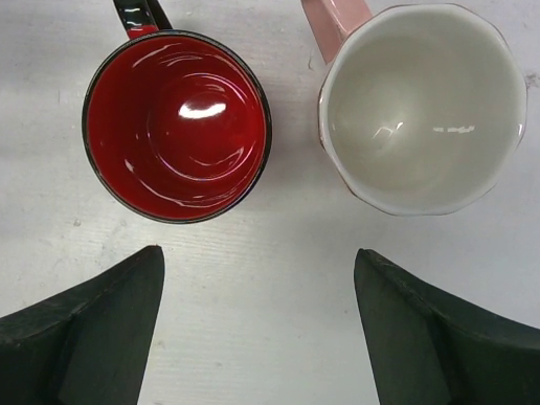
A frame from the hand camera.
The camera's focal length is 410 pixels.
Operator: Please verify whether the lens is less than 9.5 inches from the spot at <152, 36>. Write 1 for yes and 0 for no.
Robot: 1
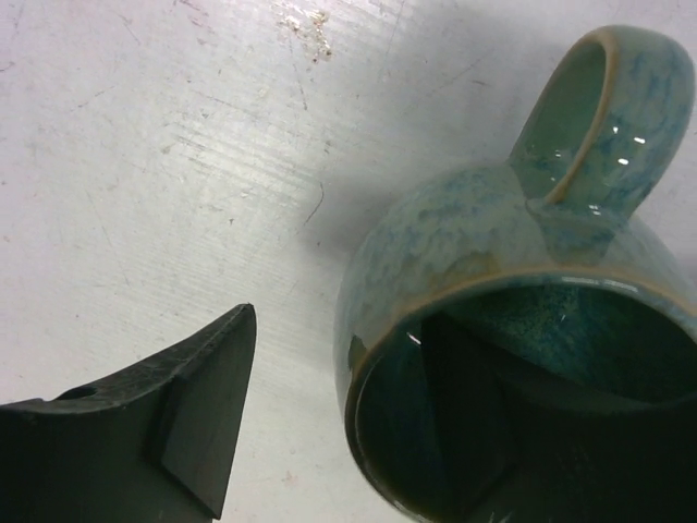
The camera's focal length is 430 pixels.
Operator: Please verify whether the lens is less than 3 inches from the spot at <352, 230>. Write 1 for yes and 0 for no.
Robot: 0
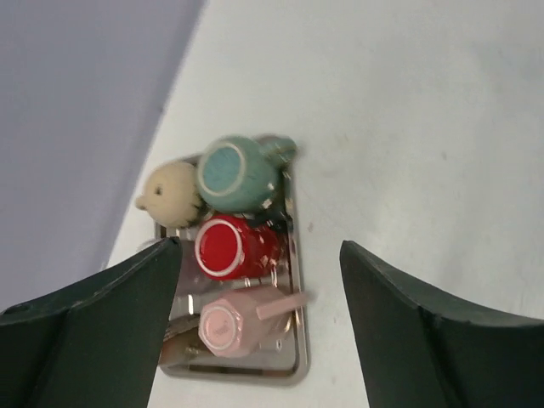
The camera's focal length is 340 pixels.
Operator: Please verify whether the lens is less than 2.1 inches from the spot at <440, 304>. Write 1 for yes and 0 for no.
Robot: 0
